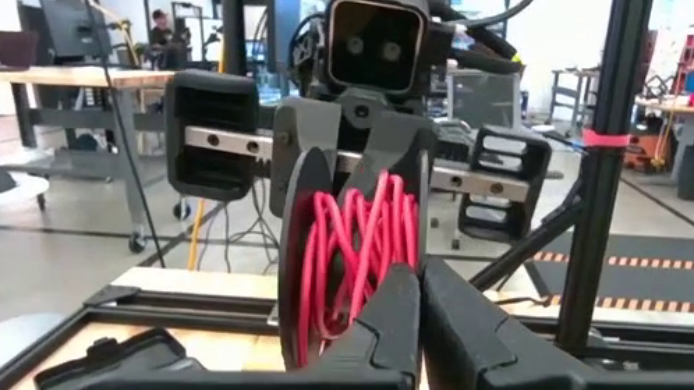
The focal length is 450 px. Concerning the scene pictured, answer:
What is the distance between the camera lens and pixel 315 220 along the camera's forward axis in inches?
5.18

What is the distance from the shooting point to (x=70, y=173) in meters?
3.082

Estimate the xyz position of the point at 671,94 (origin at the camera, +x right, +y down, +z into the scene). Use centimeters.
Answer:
(328.7, -102.8, 434.6)

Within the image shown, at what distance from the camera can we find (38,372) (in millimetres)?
625

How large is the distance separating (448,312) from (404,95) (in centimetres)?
16.5

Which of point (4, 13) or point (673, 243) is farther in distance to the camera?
point (4, 13)

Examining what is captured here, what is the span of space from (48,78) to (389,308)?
314.4cm

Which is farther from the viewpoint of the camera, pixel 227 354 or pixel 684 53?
pixel 684 53

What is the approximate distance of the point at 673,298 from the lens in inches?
88.01

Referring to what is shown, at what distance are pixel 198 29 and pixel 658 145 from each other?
4885mm

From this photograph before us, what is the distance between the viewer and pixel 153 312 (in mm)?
739

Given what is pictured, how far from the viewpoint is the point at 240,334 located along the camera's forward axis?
2.314 feet

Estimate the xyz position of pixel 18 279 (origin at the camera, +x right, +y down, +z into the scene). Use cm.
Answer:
(-173.8, 44.9, 249.5)

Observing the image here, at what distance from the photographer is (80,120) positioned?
133.01 inches

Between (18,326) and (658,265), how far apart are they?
340.5 cm

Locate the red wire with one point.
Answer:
(353, 259)

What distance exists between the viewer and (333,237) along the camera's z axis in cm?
12.8

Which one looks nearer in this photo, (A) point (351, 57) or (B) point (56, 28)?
(A) point (351, 57)
